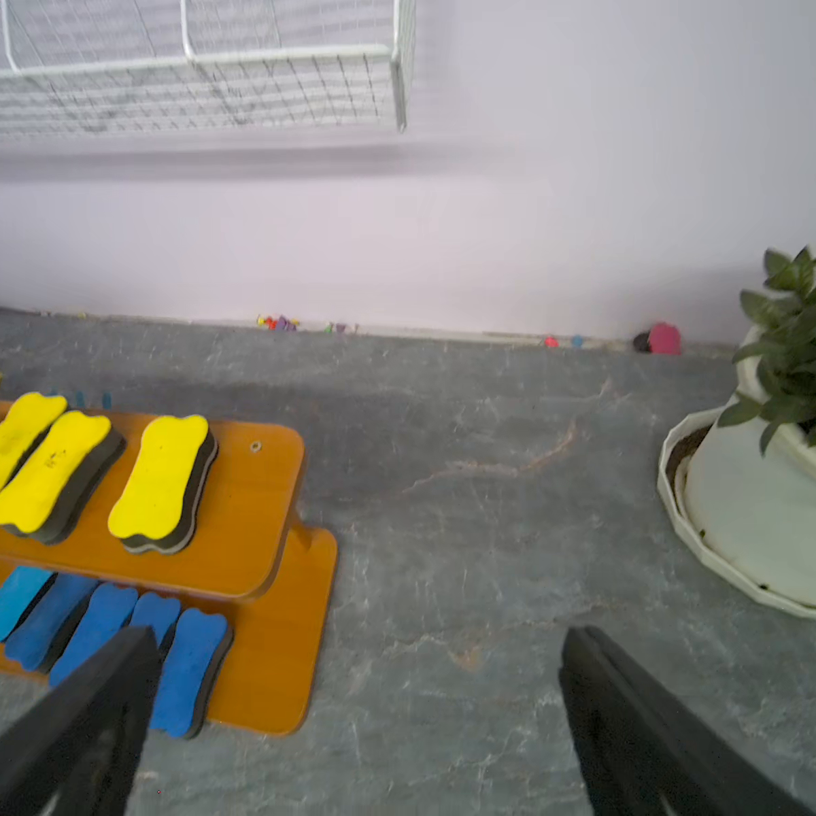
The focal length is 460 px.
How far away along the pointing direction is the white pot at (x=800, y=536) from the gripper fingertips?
Roughly 5.9 inches ahead of the tips.
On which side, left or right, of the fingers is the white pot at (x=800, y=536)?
From what I can see, right.
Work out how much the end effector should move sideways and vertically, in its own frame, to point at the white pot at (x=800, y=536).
It's 10.5 inches right and 4.2 inches down.
